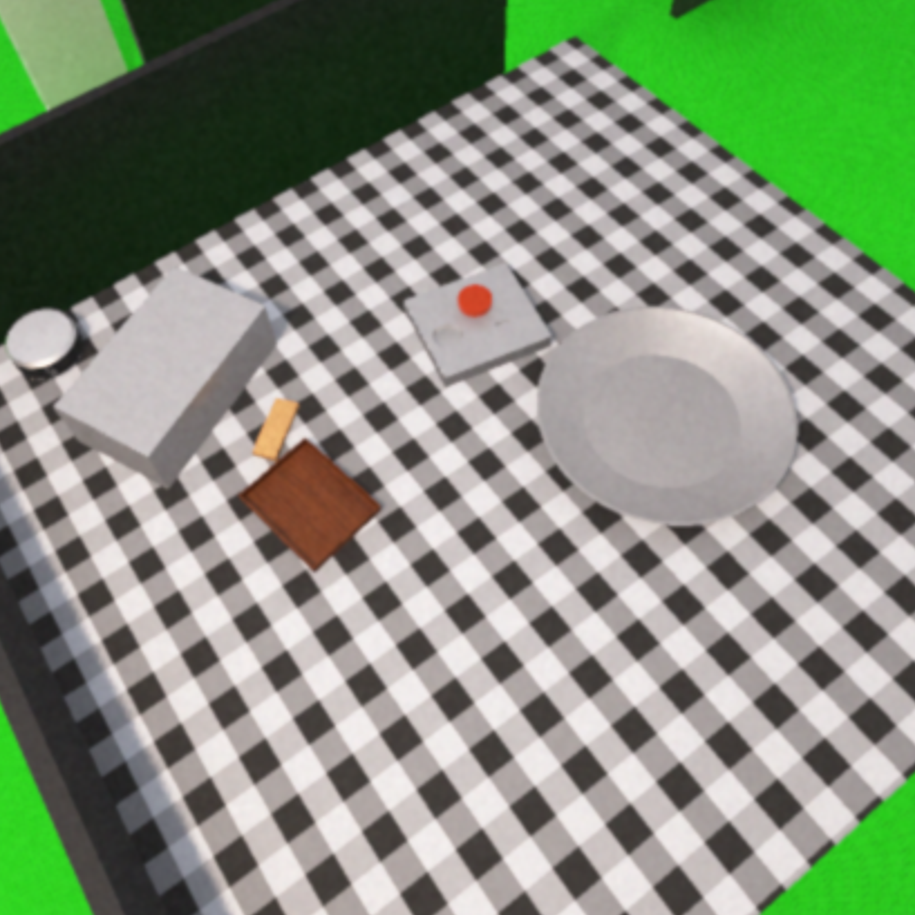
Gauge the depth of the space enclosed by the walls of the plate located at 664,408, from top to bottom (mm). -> 23 mm
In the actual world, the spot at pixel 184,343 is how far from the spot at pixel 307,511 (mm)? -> 232 mm
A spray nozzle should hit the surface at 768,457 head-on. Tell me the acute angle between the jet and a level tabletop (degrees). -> 65 deg
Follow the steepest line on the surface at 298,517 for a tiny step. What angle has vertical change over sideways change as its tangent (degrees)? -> 0 deg
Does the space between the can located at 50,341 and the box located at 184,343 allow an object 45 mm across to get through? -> yes
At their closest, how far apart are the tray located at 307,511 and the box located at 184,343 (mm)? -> 78 mm
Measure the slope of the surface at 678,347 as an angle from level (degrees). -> 21 deg
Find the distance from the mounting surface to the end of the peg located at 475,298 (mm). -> 10 mm
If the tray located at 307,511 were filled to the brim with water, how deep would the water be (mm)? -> 11 mm
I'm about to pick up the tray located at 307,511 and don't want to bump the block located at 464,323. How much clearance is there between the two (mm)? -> 157 mm
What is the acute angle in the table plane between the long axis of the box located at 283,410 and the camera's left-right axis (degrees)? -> 75 deg
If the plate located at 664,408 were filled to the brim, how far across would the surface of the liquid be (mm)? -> 267 mm
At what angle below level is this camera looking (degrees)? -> 62 deg
